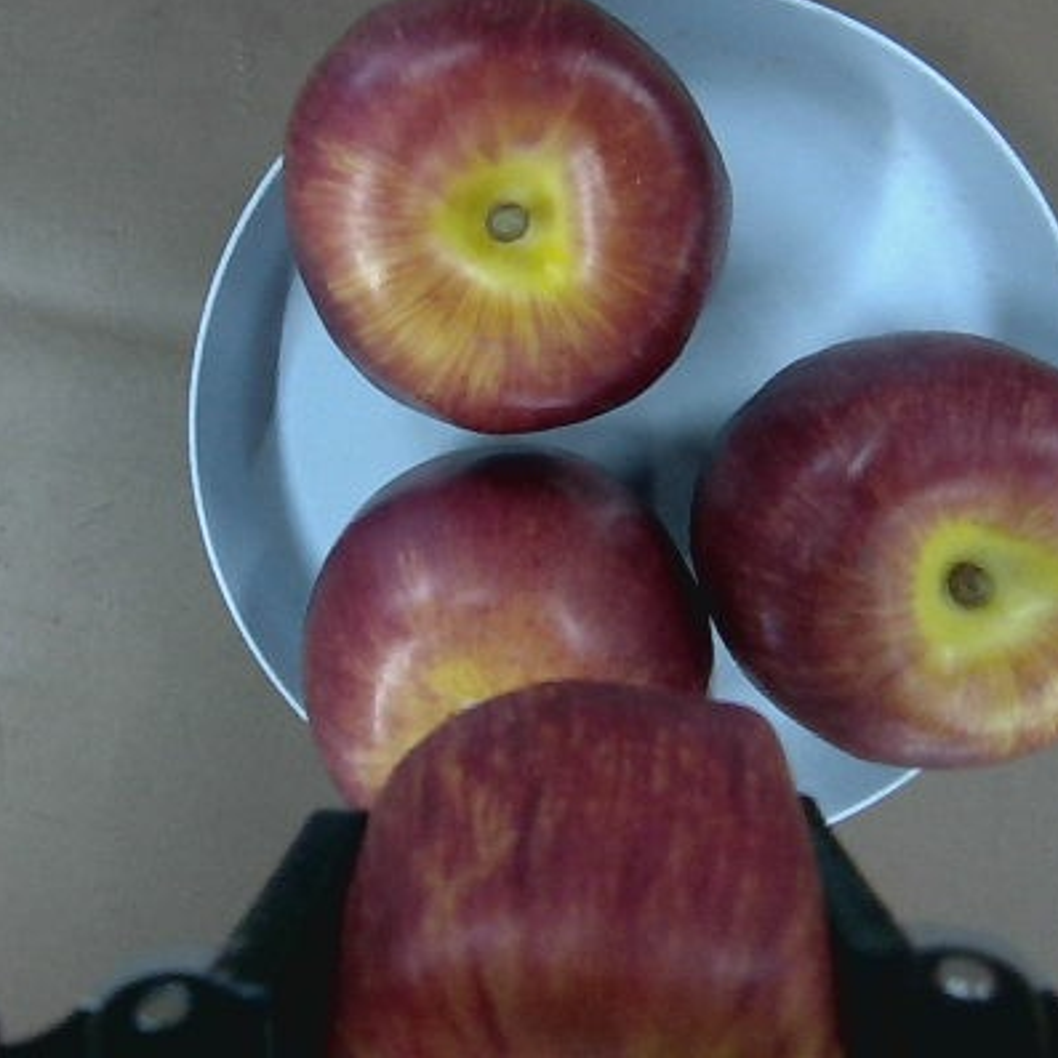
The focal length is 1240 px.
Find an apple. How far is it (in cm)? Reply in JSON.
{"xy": [505, 179], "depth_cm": 19.4}
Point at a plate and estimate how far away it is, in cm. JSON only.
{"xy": [891, 211], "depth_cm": 25.6}
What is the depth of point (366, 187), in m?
0.194
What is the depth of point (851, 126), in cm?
25.2
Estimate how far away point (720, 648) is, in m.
0.251
